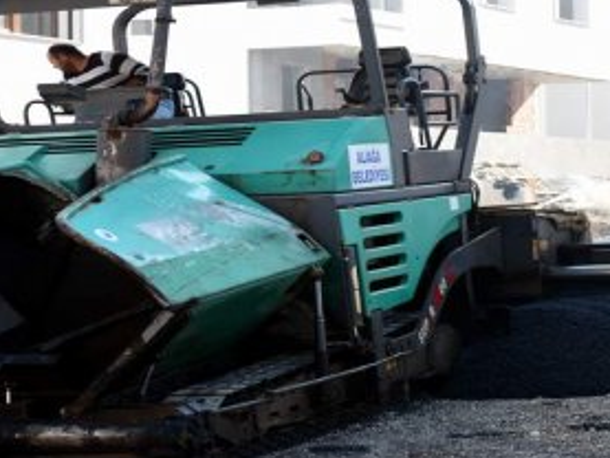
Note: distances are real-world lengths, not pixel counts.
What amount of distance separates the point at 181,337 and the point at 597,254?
16.7 feet

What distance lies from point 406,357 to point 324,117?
1.36m

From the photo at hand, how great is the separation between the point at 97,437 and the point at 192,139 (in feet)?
7.05

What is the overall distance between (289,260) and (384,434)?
1.29 m

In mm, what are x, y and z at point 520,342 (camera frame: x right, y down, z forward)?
(1316, 692, 11464)

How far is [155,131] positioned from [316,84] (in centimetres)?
198

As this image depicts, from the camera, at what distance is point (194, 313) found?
316 inches

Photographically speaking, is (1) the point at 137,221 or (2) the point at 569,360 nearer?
(1) the point at 137,221

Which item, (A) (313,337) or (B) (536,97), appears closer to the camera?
(A) (313,337)

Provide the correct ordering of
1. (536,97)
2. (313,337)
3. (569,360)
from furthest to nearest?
(536,97) > (569,360) > (313,337)

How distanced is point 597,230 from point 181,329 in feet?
73.8

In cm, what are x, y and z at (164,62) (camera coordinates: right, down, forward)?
(-71, -84, 953)

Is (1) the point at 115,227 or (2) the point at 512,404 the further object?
(2) the point at 512,404

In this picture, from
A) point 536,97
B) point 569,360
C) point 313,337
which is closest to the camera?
point 313,337

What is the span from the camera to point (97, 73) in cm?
1023

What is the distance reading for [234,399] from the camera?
8566 mm

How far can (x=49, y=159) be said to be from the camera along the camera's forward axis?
30.6 feet

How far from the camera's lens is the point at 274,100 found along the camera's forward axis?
34.6m

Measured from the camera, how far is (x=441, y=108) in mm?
10862

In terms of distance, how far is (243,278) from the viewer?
27.5 feet

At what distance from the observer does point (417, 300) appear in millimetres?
10444

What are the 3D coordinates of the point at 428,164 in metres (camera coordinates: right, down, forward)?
(0.69, -0.36, 10.50)

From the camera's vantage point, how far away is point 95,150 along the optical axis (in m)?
9.40
